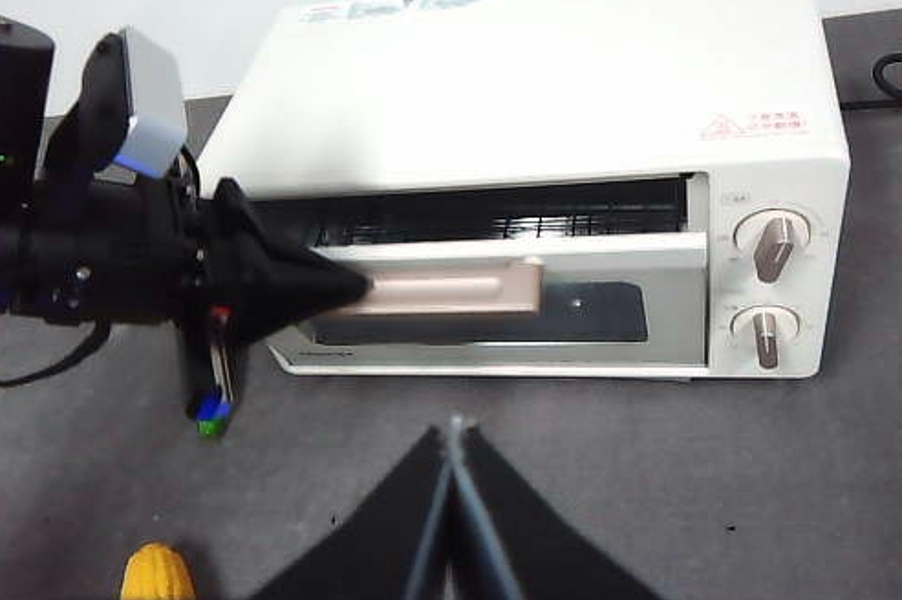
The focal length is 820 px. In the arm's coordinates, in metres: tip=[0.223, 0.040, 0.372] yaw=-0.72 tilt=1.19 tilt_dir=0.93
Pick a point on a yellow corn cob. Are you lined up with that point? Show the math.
Yellow corn cob: at (158, 578)
Spot straight below the gripper: below the picture
Offset right in the picture ≈ -0.239 m
Offset up in the picture ≈ 0.157 m
Picture right, in the arm's axes = (cos(yaw), sin(yaw)) = (cos(-0.72), sin(-0.72)) = (0.752, -0.659)
Picture up, in the arm's axes = (-sin(yaw), cos(yaw)) = (0.659, 0.752)
Move = offset right * picture right + offset up * picture up = -0.239 * (0.752, -0.659) + 0.157 * (0.659, 0.752) = (-0.076, 0.276) m
Goal = tip + move = (0.223, 0.040) + (-0.076, 0.276) = (0.147, 0.316) m
Distance to move = sqrt((-0.076)^2 + 0.276^2) = 0.286 m
Lined up (within 0.02 m)? 0.286 >= 0.02, so no
